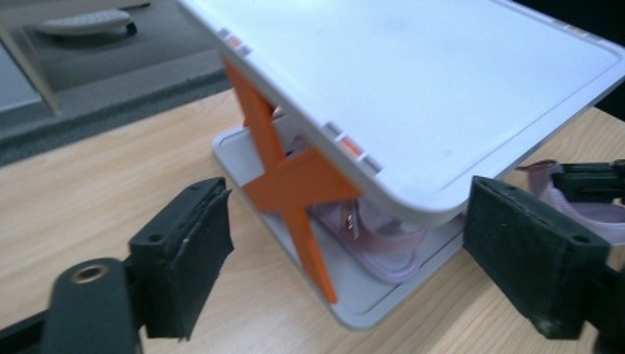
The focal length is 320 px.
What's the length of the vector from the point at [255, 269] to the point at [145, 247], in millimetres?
229 mm
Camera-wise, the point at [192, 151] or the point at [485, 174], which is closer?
the point at [485, 174]
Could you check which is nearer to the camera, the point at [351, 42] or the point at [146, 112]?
the point at [351, 42]
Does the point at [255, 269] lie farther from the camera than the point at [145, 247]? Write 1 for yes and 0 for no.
1
